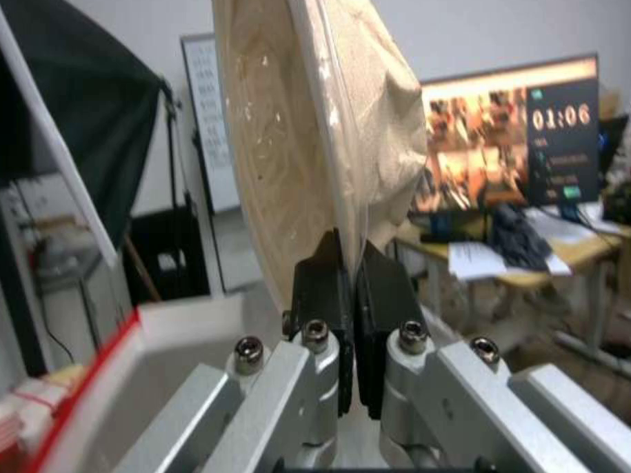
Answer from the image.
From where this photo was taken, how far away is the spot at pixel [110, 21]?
Around 2.09 m.
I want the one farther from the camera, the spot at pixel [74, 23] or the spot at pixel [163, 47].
The spot at pixel [163, 47].
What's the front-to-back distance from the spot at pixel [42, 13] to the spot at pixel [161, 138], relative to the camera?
Around 1.40 m.
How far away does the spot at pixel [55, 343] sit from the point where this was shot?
Around 1.38 m.
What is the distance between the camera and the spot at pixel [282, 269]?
Around 0.17 m.
